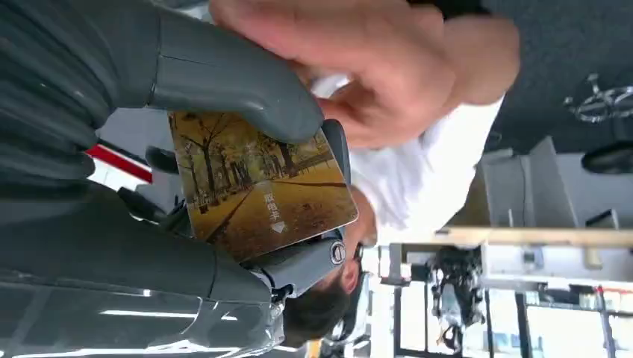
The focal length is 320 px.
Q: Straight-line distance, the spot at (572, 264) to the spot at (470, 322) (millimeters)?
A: 1457mm
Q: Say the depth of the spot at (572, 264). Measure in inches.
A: 77.1in
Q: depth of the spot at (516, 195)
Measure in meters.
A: 2.151m
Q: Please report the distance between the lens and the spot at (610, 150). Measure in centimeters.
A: 146.4cm
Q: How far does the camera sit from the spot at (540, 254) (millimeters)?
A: 2024mm
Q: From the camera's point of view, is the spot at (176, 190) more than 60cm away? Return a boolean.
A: true
